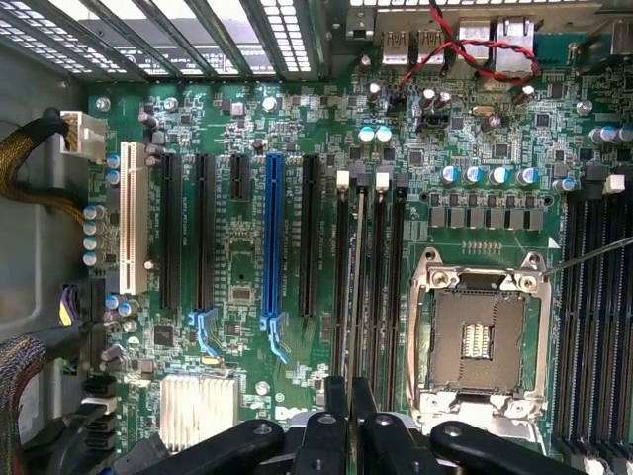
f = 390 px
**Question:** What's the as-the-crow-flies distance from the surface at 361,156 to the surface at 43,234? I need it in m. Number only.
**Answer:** 0.180

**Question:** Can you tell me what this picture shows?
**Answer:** A black gripper reaches over a green computer motherboard with card slots, memory slots and an empty processor socket, inside a metal case.

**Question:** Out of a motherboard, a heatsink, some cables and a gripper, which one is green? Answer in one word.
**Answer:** Motherboard

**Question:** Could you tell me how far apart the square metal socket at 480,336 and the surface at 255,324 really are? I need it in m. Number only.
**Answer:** 0.129

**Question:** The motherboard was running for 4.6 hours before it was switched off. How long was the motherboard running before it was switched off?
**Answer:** It was running for 4.6 hours.

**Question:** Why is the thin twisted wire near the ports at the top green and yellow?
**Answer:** The twisted wire near the ports is actually red and black.

